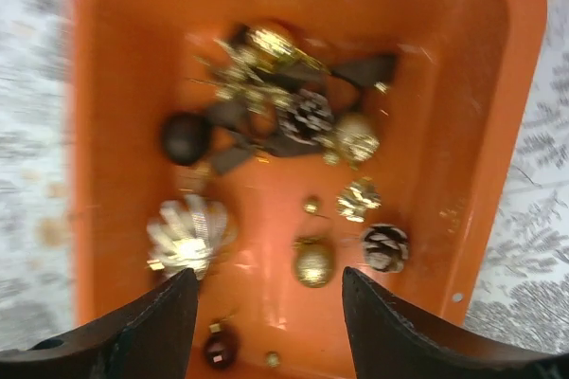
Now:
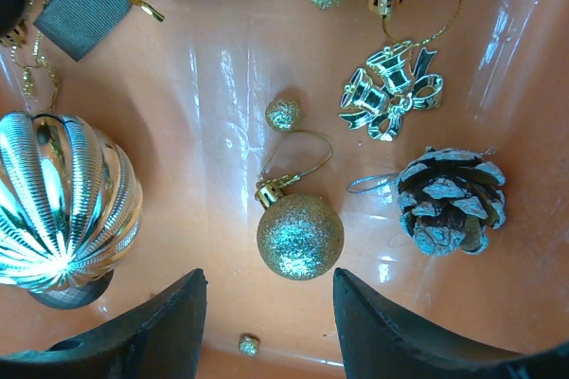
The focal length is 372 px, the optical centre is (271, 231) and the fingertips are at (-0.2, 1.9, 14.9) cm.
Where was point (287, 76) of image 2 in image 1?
[313, 190]
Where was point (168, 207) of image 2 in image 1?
[247, 251]
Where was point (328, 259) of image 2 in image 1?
[328, 274]
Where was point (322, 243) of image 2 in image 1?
[326, 265]
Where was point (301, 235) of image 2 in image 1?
[316, 261]
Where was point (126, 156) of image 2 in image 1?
[234, 220]
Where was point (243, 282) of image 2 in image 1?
[275, 306]
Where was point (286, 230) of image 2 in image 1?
[308, 259]
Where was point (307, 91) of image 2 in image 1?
[321, 197]
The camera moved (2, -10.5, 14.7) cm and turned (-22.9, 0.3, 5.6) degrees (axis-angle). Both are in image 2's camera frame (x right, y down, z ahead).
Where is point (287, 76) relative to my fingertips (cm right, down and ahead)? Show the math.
Match in image 1: (313, 190)
Lens distortion: small
With the camera's turn undone = (313, 190) rotated by (22.9, -0.3, -5.6) degrees = (304, 19)
Shift in y = 19 - 76 = -57 px
Pixels from centre = 19 - 231 = -212 px
Depth = (focal length · move down - pixels from centre · move ahead) / shift = (372 · (-10.5) - (-212) · 14.7) / (-57) = (-3906 - (-3116.4)) / (-57) = -789.6 / (-57) = 13.9 cm
Right of the camera = (x - centre x) · depth / focal length = (287 - 271) · 13.9 / 372 = 0.6 cm
Down from the camera = (y - centre y) · depth / focal length = (76 - 231) · 13.9 / 372 = -5.8 cm
Offset = (right, down, depth) - fingertips = (0.6, -5.8, 13.9) - (-0.2, 1.9, 14.9) = (0.8, -7.7, -1.0) cm
Between the fingers? no
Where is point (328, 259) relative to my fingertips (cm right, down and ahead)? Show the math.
Match in image 1: (328, 274)
Lens distortion: small
With the camera's turn undone = (328, 274) rotated by (22.9, -0.3, -5.6) degrees = (325, 116)
Shift in y = 116 - 259 = -143 px
Pixels from centre = 116 - 231 = -115 px
Depth = (focal length · move down - pixels from centre · move ahead) / shift = (372 · (-10.5) - (-115) · 14.7) / (-143) = (-3906 - (-1690.5)) / (-143) = -2215.5 / (-143) = 15.5 cm
Right of the camera = (x - centre x) · depth / focal length = (328 - 271) · 15.5 / 372 = 2.4 cm
Down from the camera = (y - centre y) · depth / focal length = (259 - 231) · 15.5 / 372 = 1.2 cm
Offset = (right, down, depth) - fingertips = (2.4, 1.2, 15.5) - (-0.2, 1.9, 14.9) = (2.6, -0.7, 0.6) cm
Between the fingers? maybe
